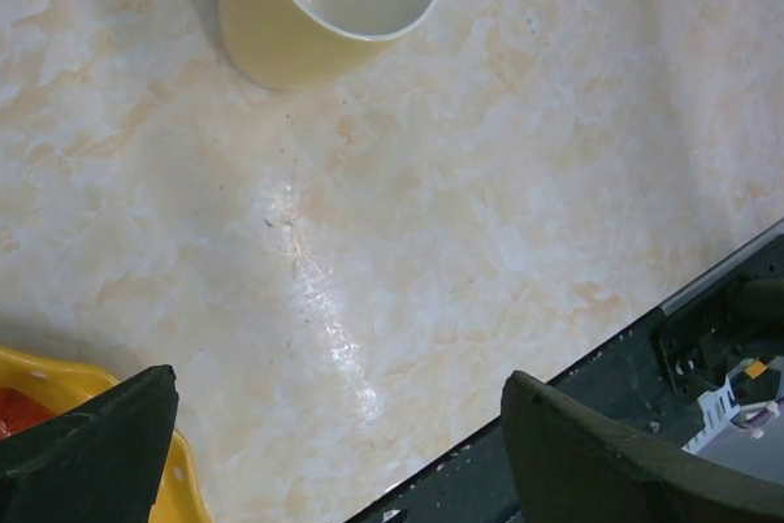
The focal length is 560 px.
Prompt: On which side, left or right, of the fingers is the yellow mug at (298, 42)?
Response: My answer: left.

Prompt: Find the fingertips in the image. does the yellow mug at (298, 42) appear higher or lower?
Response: The yellow mug at (298, 42) is higher in the image.

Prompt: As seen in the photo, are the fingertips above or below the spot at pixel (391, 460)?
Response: The fingertips appear above the spot at pixel (391, 460) in the photo.

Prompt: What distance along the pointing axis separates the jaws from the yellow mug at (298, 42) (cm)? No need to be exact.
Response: Close to 15 centimetres.

